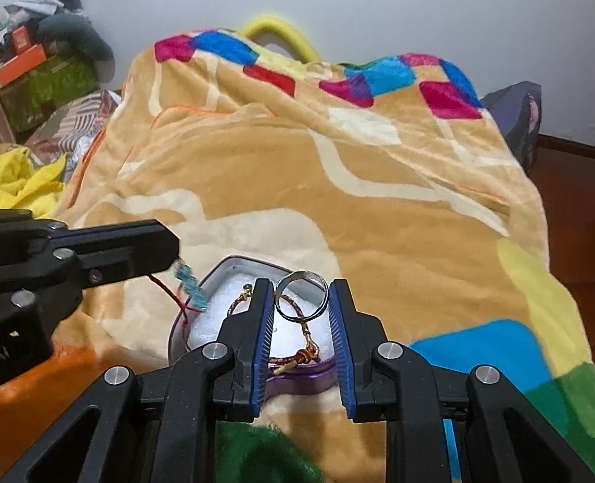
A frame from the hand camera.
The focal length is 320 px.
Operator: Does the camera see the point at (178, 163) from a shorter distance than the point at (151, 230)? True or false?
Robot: False.
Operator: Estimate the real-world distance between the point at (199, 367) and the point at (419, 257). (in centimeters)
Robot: 19.4 centimeters.
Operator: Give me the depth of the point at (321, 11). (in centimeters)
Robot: 107.5 centimeters.
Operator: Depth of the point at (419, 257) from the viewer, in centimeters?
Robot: 22.9 centimeters.
